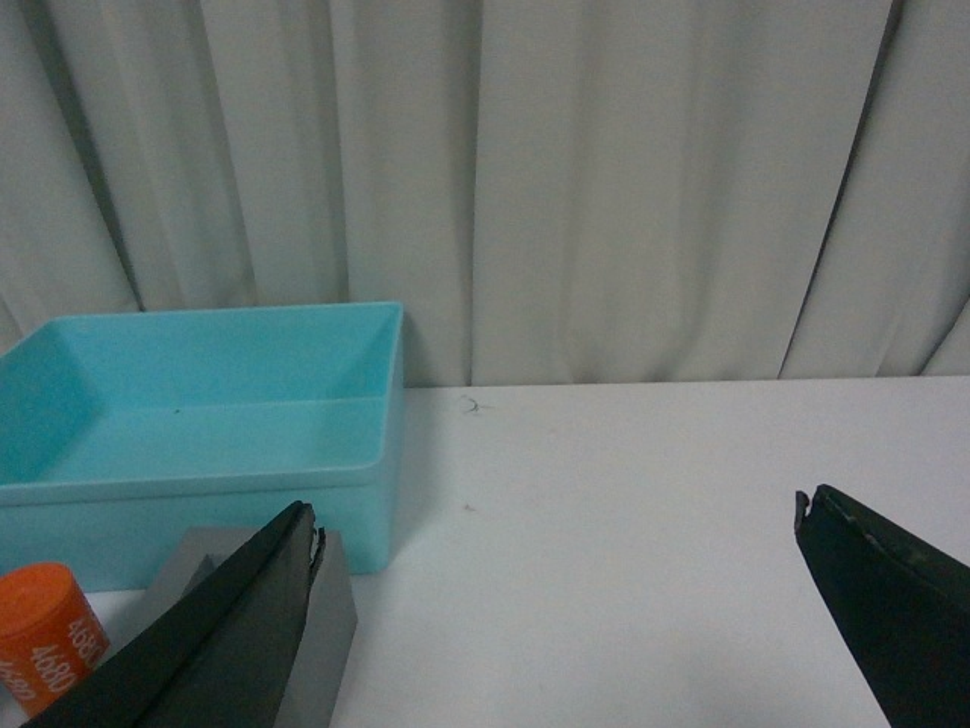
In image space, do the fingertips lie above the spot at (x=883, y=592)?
yes

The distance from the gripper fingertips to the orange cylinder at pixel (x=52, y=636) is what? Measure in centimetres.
32.0

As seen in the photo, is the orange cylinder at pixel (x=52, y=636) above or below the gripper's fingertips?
below

